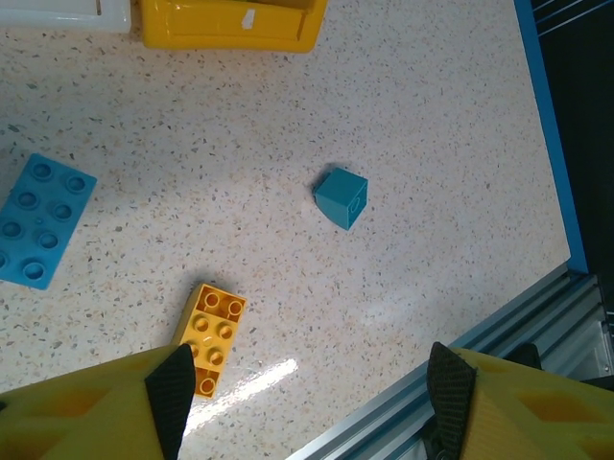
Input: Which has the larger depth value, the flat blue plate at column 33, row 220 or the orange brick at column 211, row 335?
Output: Comparing how far the flat blue plate at column 33, row 220 and the orange brick at column 211, row 335 are from the camera, the farther is the orange brick.
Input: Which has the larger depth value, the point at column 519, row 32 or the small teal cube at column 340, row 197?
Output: Comparing how far the point at column 519, row 32 and the small teal cube at column 340, row 197 are from the camera, the farther is the point at column 519, row 32.
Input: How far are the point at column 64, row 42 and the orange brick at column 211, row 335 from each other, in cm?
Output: The point at column 64, row 42 and the orange brick at column 211, row 335 are 19.3 cm apart.
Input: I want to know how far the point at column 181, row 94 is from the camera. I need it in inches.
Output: From where the picture was taken, the point at column 181, row 94 is about 9.8 in away.
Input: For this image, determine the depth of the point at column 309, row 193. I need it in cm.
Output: The point at column 309, row 193 has a depth from the camera of 29.7 cm.
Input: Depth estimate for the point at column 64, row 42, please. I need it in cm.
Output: The distance between the lens and the point at column 64, row 42 is 21.5 cm.
